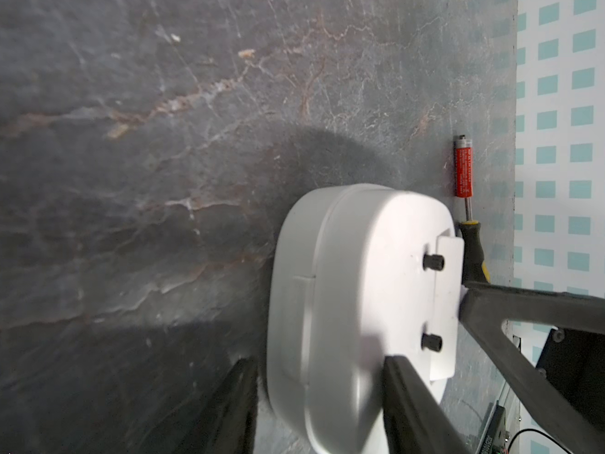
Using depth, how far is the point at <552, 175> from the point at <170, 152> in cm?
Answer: The distance of the point at <552, 175> from the point at <170, 152> is about 66.9 cm.
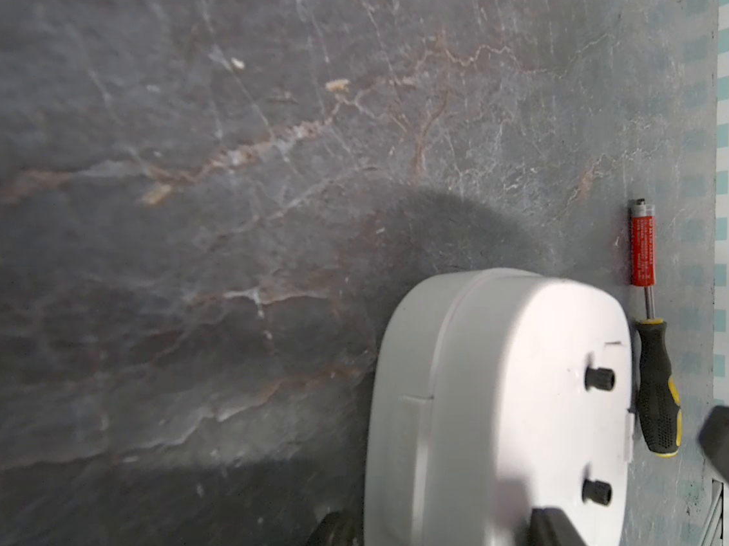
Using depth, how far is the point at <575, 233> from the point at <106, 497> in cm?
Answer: The distance of the point at <575, 233> from the point at <106, 497> is about 19.3 cm.
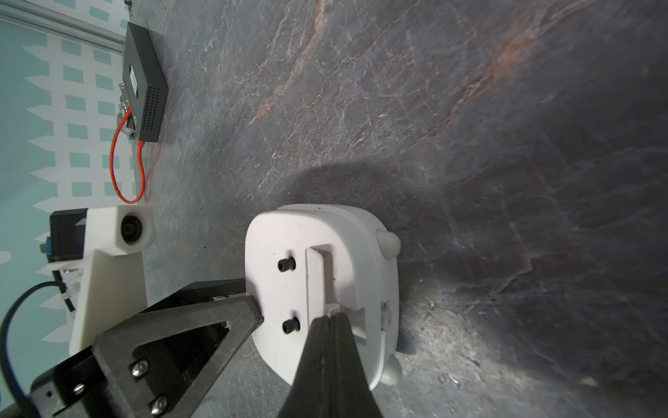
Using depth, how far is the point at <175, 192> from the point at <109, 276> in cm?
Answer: The distance of the point at <175, 192> from the point at <109, 276> is about 22.7 cm.
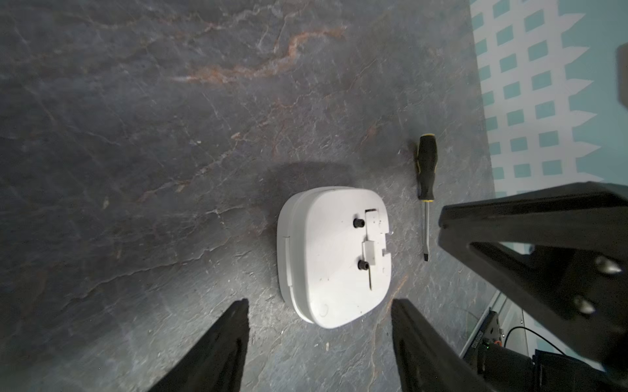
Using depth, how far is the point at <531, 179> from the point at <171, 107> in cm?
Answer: The distance of the point at <531, 179> from the point at <171, 107> is about 68.8 cm.
